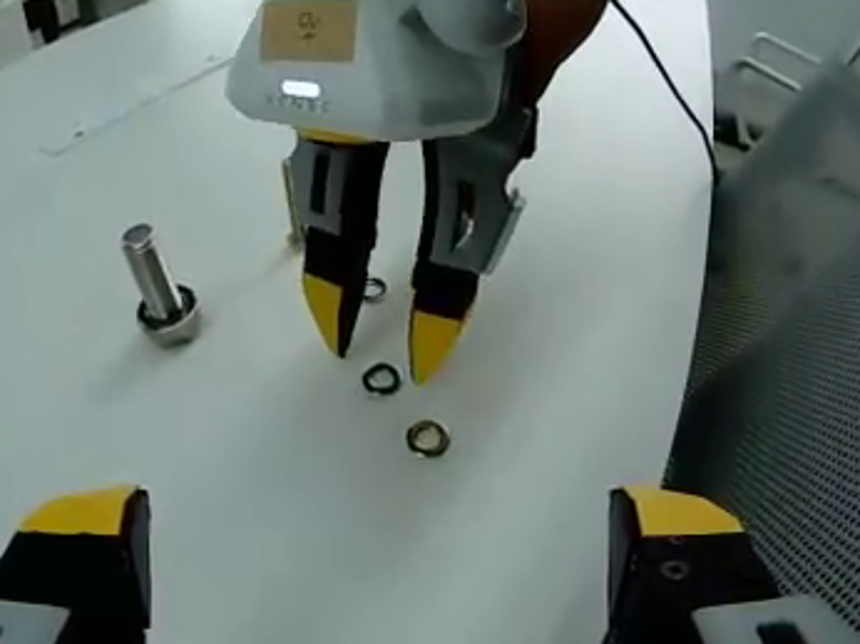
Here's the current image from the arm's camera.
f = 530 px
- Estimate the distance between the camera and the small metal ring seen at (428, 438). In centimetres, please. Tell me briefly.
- 22.8 cm, roughly.
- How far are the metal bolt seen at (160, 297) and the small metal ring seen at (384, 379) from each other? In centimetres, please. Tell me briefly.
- I get 12.3 cm.
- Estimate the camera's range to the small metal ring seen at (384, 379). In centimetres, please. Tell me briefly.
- Close to 25.5 cm.
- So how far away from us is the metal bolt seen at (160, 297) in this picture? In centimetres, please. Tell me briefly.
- I'd say 26.1 cm.
